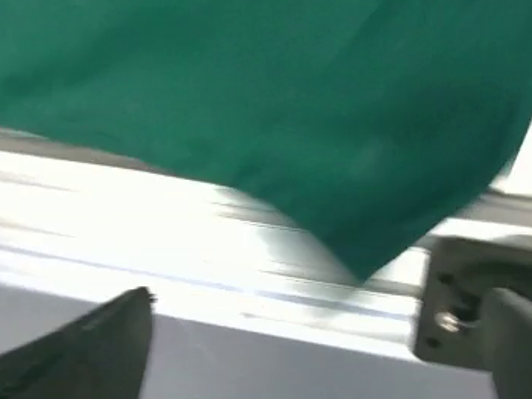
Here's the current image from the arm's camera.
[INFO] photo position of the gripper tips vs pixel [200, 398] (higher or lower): higher
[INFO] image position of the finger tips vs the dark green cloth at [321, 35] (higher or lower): lower
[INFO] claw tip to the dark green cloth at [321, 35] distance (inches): 4.4
